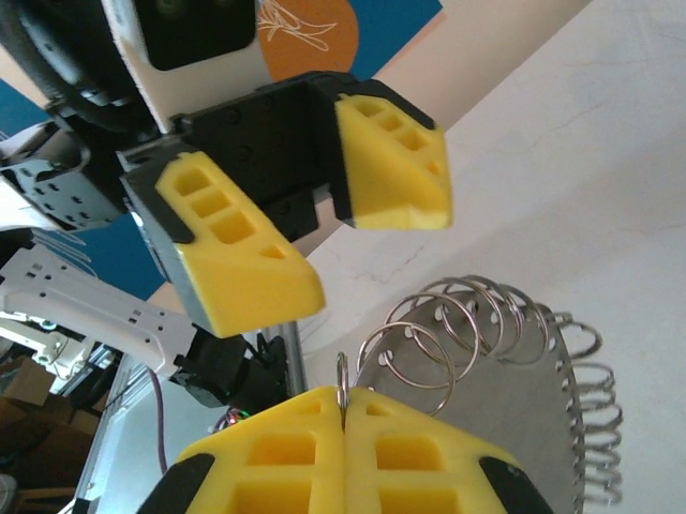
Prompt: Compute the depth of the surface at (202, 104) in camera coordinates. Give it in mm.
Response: 160mm

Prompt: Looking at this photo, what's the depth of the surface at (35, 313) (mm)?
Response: 403mm

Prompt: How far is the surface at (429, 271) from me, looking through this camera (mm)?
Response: 507mm

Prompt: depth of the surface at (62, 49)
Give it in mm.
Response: 178mm

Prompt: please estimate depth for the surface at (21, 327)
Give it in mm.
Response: 1194mm

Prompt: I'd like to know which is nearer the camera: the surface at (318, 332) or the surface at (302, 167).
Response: the surface at (302, 167)

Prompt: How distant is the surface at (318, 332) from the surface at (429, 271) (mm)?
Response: 182mm

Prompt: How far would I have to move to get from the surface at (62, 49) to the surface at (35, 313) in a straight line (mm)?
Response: 319mm

